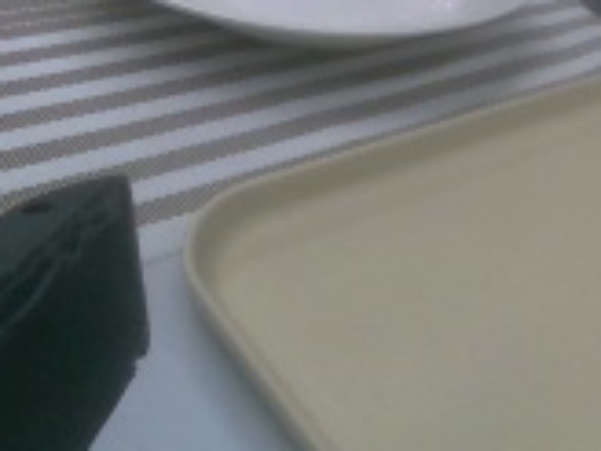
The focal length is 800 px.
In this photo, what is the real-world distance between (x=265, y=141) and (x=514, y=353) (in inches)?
4.76

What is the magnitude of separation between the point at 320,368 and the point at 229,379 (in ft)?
0.07

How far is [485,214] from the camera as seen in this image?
0.25 meters

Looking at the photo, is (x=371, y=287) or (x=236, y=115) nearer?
(x=371, y=287)

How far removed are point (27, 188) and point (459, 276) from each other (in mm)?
134

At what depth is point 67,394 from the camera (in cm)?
8.4

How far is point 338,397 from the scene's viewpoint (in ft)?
0.64

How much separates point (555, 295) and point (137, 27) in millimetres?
214

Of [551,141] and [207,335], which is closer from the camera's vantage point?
[207,335]

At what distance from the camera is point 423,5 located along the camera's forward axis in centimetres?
37.5

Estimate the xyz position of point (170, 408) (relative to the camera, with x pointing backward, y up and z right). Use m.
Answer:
(-0.197, -0.042, -0.029)

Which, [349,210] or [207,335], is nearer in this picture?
[207,335]

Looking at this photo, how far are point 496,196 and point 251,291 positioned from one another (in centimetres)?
9.2

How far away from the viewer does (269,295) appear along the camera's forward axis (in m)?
0.22

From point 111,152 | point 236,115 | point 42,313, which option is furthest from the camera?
point 236,115

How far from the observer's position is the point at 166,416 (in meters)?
0.20

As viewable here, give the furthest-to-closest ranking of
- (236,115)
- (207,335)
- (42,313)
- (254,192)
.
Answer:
(236,115) > (254,192) > (207,335) > (42,313)

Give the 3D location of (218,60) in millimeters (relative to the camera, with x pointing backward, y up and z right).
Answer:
(-328, 67, -32)

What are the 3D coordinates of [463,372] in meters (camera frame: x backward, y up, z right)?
(-0.203, -0.037, 0.042)

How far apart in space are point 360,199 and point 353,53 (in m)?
0.11

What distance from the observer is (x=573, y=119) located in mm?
303

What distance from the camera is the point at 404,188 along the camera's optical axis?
0.26 m

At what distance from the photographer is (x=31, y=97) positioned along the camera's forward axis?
29.8 centimetres
